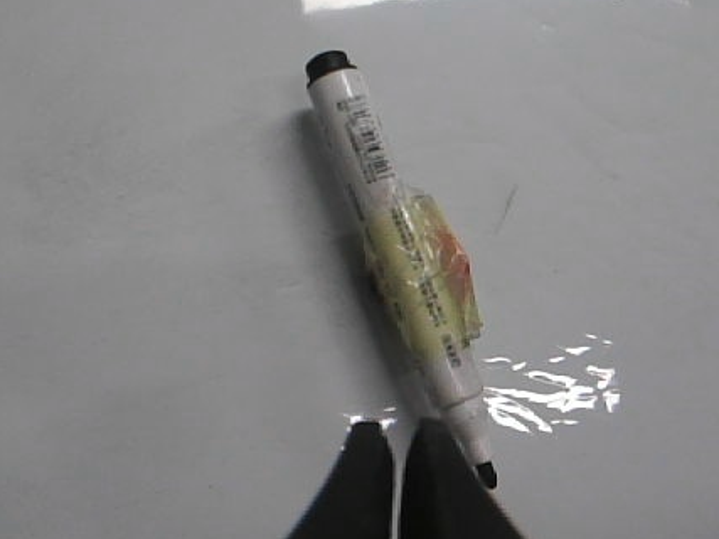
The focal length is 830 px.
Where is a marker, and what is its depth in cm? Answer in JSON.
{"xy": [418, 261], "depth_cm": 23.3}
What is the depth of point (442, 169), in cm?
26.2
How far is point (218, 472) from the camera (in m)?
0.240
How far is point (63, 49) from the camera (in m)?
0.253
